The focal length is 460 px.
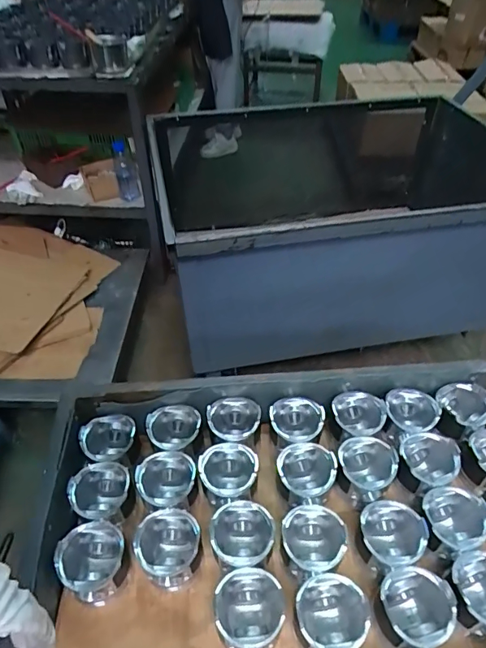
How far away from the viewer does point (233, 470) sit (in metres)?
0.692

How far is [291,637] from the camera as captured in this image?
0.573 meters

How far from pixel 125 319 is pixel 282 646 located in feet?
3.787

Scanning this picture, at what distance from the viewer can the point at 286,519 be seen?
609 mm

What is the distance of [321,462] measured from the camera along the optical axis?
0.708 m

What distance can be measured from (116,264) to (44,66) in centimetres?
67.4

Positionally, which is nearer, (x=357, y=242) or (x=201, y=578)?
(x=201, y=578)

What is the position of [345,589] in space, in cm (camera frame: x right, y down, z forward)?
(12.6, 32.6, 56.0)

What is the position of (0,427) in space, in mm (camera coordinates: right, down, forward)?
(-735, 314, 1385)

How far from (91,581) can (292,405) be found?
1.214 ft

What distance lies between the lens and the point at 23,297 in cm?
150.5

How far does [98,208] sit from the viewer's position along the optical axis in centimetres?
160.0

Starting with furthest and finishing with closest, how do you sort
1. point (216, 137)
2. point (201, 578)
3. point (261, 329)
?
1. point (216, 137)
2. point (261, 329)
3. point (201, 578)

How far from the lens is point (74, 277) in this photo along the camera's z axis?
1.578 m

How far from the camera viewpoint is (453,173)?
70.47 inches

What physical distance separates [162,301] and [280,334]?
0.618 meters

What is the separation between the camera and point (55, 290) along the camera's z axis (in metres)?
1.517

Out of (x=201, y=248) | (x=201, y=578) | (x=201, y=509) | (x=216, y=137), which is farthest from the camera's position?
(x=216, y=137)

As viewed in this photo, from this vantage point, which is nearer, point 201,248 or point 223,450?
point 223,450

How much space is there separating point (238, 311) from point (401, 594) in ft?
2.556

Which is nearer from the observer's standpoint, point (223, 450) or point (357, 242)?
point (223, 450)

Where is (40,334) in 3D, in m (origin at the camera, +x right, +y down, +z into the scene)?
(-0.641, 0.032, 1.445)

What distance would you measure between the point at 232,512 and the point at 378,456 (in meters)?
0.242
